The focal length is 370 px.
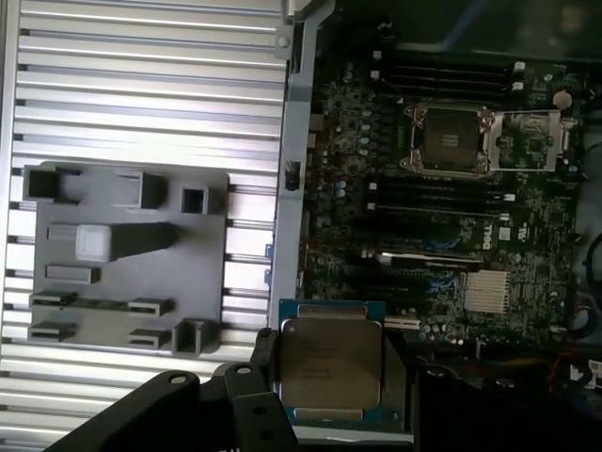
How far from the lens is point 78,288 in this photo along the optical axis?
1.389 ft

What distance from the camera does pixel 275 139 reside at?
16.51 inches

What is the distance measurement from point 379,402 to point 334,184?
0.270m

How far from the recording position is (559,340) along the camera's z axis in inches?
15.78

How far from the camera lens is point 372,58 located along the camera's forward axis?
1.266 ft

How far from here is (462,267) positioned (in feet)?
1.089

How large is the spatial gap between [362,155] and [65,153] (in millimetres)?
340

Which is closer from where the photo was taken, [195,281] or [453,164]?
[453,164]

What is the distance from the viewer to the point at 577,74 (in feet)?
1.288

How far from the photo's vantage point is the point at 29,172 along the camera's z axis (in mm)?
383

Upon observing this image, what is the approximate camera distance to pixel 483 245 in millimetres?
400

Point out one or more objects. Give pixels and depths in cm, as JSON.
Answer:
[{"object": "socket", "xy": [450, 141], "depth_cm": 39.4}, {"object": "cpu", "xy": [329, 363], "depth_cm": 15.7}]

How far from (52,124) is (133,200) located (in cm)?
13.2

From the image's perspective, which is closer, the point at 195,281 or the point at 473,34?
the point at 473,34

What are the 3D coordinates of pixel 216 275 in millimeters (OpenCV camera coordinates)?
(-96, 51, 421)

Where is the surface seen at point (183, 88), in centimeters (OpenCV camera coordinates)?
(-13.4, -16.1, 42.1)

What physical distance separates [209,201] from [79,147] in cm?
18.0

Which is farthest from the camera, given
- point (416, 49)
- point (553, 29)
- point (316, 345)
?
point (416, 49)
